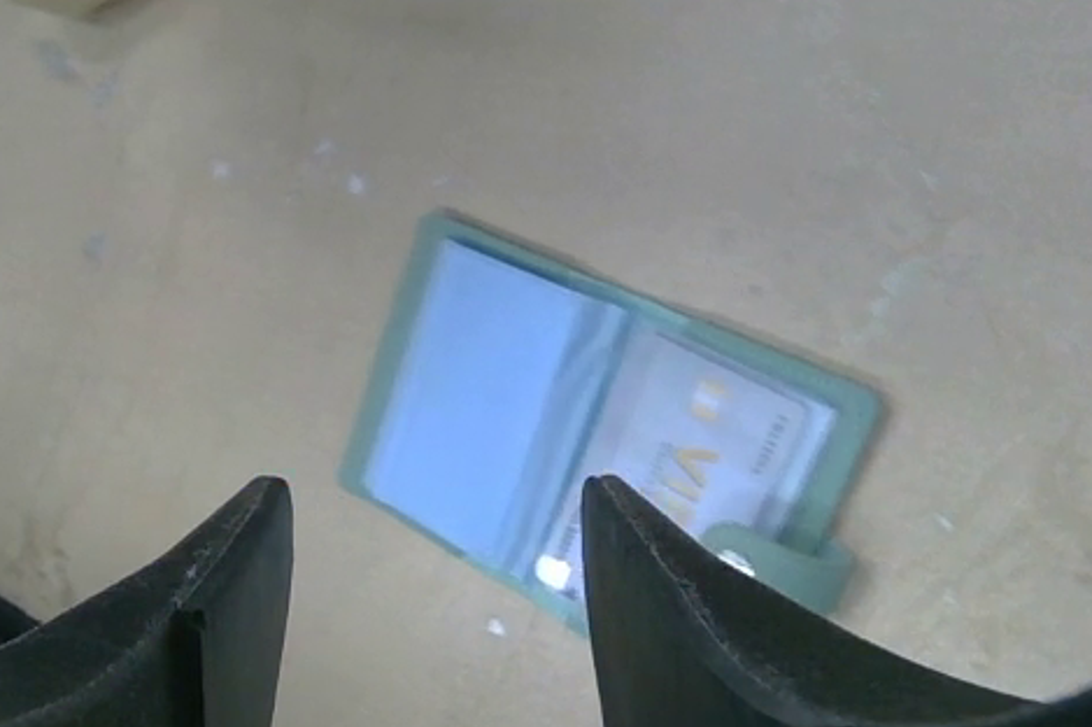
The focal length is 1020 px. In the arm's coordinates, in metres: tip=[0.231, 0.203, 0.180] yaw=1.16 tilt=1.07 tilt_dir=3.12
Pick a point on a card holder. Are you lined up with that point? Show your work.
Card holder: at (552, 380)
Where the gripper would land, going straight down: (770, 470)
Offset right in the image ≈ -0.065 m
Offset up in the image ≈ 0.027 m
Image right, in the arm's axes = (cos(yaw), sin(yaw)) = (cos(1.16), sin(1.16)) = (0.399, 0.917)
Image up, in the arm's axes = (-sin(yaw), cos(yaw)) = (-0.917, 0.399)
Move = offset right · image right + offset up · image up = -0.065 · (0.399, 0.917) + 0.027 · (-0.917, 0.399) = (-0.051, -0.049) m
New position = tip + move = (0.231, 0.203) + (-0.051, -0.049) = (0.180, 0.154) m
Distance to move = √((-0.051)² + (-0.049)²) = 0.071 m
Lined up (within 0.02 m)? 0.071 ≥ 0.02, so no
